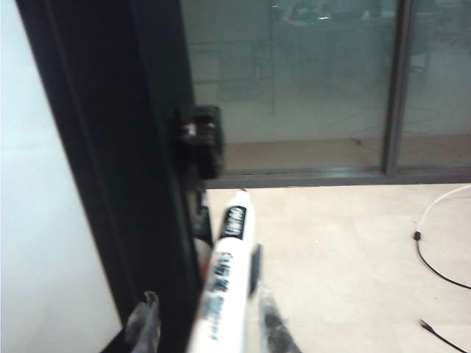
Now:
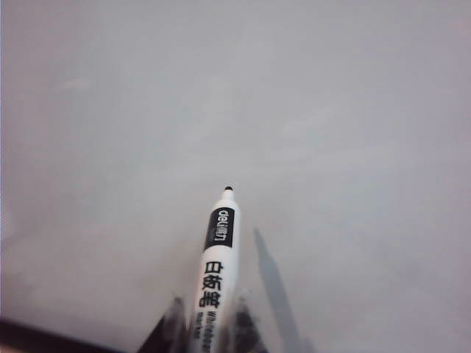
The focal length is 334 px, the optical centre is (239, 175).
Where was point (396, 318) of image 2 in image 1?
out of view
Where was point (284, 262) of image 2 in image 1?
out of view
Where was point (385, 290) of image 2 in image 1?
out of view
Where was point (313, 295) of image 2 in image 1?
out of view
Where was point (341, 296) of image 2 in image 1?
out of view
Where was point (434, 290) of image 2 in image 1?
out of view
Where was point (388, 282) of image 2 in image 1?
out of view
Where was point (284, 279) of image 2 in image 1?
out of view
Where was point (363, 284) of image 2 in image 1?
out of view
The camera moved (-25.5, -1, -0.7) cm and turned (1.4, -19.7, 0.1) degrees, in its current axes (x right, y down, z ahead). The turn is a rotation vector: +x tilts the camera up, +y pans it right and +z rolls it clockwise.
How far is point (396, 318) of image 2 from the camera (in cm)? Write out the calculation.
In image 1: out of view, so can't triangulate
Depth by eye: about 23.0 cm
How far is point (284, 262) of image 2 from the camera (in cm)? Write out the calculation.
In image 1: out of view, so can't triangulate
Depth by eye: about 25.5 cm
